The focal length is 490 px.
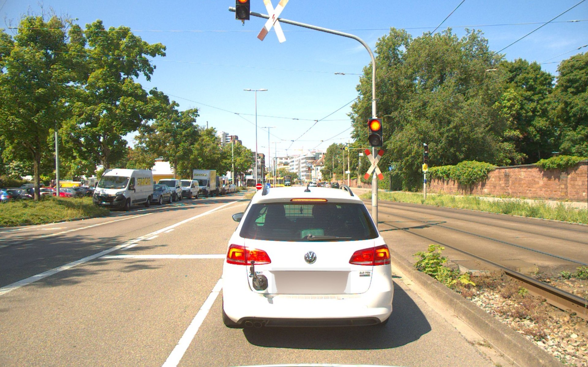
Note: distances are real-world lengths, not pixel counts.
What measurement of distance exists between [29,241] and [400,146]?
4308cm

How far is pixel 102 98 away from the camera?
113 feet

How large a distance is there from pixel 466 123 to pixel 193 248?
144 ft

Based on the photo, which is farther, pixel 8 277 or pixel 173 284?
pixel 8 277

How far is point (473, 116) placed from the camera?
167 feet

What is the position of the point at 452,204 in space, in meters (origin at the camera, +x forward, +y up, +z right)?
(24.96, -1.15, 7.76)

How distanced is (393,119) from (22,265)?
2040 inches

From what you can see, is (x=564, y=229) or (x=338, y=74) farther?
(x=338, y=74)

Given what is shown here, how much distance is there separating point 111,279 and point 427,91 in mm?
46893

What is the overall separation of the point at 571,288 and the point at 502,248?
2676 millimetres

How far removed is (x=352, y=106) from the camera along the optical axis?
196ft

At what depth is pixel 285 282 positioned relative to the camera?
13.9 feet

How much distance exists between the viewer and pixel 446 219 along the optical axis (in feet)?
56.3

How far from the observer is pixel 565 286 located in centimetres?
736

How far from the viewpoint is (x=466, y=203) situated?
972 inches

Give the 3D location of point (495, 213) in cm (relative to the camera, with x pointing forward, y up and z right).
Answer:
(2002, -126, 795)

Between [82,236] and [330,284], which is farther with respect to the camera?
[82,236]

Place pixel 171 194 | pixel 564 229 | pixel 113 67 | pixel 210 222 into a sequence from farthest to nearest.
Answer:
1. pixel 171 194
2. pixel 113 67
3. pixel 210 222
4. pixel 564 229

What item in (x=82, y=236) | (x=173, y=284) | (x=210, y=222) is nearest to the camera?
(x=173, y=284)

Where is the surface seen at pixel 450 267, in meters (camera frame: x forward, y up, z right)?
(8.06, -1.35, 2.47)

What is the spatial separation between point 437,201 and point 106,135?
2471 centimetres

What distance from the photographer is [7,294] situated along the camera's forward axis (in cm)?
668

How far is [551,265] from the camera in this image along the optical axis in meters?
8.03
